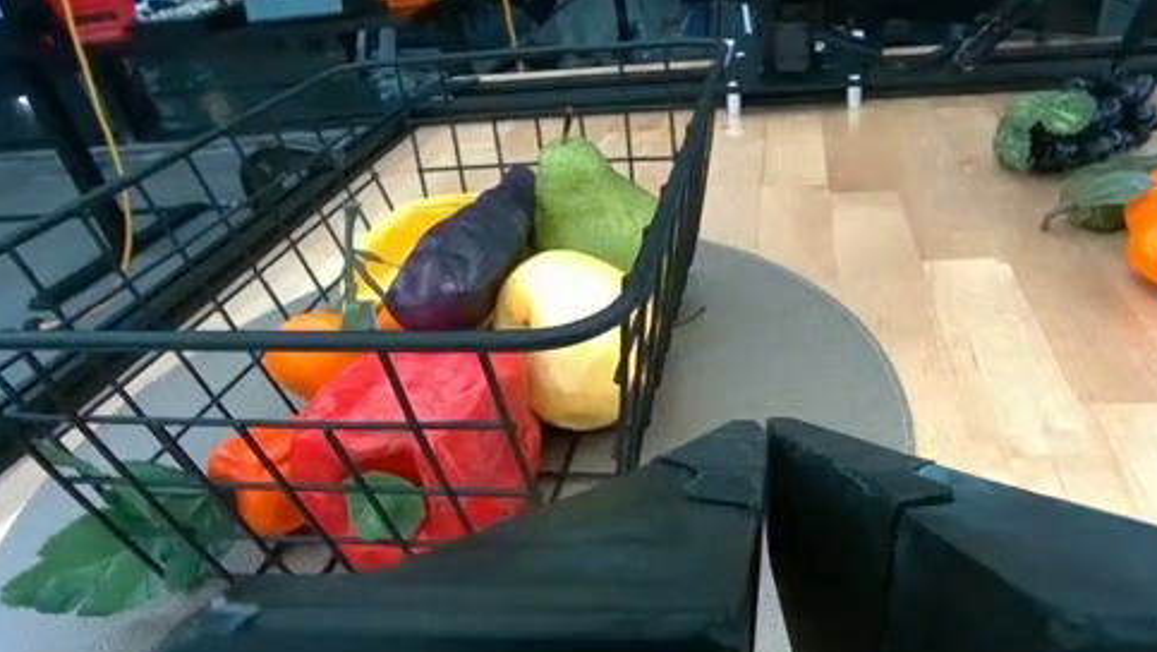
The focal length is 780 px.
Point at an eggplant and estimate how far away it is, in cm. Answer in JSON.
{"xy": [465, 255], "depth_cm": 31.3}
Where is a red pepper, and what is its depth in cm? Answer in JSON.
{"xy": [444, 384], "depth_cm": 26.1}
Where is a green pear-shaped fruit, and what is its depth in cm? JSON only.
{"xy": [595, 216], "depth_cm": 36.8}
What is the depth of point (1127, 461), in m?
0.300
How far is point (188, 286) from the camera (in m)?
0.457
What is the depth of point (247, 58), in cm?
219.7
